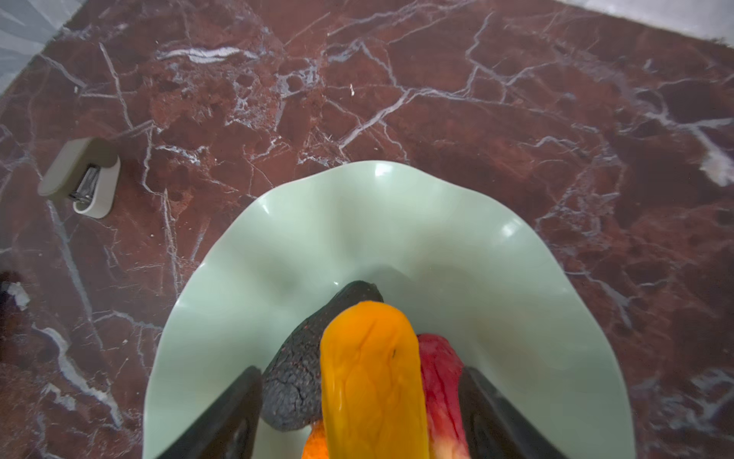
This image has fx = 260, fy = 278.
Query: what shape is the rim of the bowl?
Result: roundish with a wavy edge
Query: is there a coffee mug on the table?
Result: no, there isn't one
Query: So how far away from us is the pale green fruit bowl near (358, 222) in this picture (millimetres)? Roughly is fine. Leave out the unit.
Result: 165
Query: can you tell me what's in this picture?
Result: a gripper is over a pale green wavy-edged bowl holding an orange-yellow item and other fruit-like things, on a reddish-brown marbled surface with a small stapler-like gadget off to the left.
